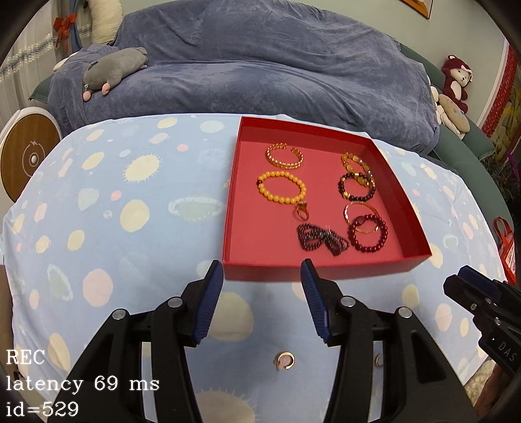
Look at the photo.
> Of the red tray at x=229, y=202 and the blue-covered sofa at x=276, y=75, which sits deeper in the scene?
The blue-covered sofa is farther.
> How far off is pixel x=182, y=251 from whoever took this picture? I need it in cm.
20.1 cm, roughly.
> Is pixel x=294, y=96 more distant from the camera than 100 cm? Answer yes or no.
no
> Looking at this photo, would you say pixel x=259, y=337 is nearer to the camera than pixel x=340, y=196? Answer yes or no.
yes
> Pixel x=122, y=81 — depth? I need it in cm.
I'd say 66.3 cm.
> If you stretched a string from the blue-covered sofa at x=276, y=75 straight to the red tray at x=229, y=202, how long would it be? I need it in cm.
approx 82.6 cm
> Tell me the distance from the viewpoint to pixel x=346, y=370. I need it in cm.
Around 4.1 cm.
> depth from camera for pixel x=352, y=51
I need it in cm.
Around 86.2 cm.
